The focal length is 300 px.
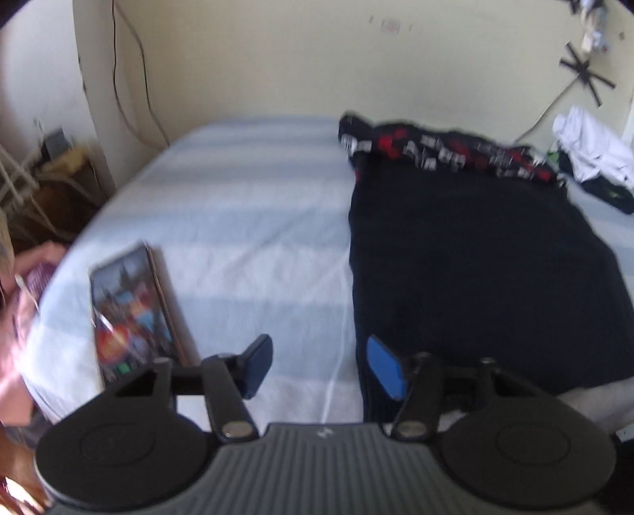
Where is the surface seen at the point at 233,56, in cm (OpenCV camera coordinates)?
(-18.5, -43.6, 47.1)

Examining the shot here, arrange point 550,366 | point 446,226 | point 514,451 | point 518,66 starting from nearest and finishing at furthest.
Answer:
point 514,451 → point 550,366 → point 446,226 → point 518,66

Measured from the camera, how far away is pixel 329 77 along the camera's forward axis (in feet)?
1.651

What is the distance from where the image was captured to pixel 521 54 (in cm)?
39.0

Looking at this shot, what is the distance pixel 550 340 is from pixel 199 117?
735mm

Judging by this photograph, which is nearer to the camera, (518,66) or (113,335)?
(113,335)

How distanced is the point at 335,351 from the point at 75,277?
28.8 centimetres

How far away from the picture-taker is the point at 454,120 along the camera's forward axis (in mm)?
543

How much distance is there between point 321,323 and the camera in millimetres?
207

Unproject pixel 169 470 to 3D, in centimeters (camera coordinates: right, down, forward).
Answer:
(-3.0, 3.9, 4.1)

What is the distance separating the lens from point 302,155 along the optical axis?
41.0 centimetres

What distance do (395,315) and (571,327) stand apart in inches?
7.04

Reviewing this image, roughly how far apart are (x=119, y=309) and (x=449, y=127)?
2.191ft

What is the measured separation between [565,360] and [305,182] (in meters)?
0.336

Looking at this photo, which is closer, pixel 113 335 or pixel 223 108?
pixel 113 335

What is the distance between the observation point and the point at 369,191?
326mm

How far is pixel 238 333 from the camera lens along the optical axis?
7.91 inches

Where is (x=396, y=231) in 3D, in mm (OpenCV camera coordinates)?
(71, -35, 277)

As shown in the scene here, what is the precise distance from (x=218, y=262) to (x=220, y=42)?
20.10 inches

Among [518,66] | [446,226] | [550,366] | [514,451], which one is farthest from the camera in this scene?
[518,66]

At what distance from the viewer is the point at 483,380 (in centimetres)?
7.8

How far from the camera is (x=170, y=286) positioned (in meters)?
0.231

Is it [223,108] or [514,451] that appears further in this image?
[223,108]
